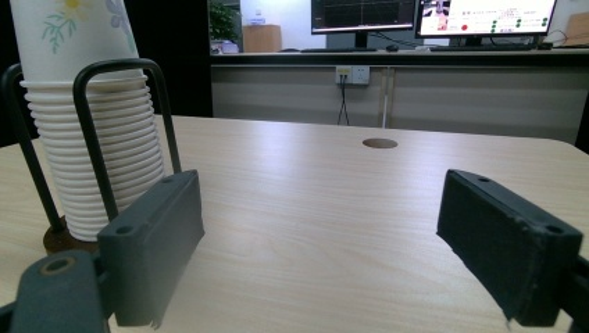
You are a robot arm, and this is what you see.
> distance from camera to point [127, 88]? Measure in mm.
193 mm
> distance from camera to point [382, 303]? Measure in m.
0.169 m
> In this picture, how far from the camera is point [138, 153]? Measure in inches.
8.1 in
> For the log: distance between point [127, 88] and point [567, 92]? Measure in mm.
1652 mm
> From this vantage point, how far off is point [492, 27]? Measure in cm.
144.8 cm
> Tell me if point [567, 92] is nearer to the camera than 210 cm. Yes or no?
yes
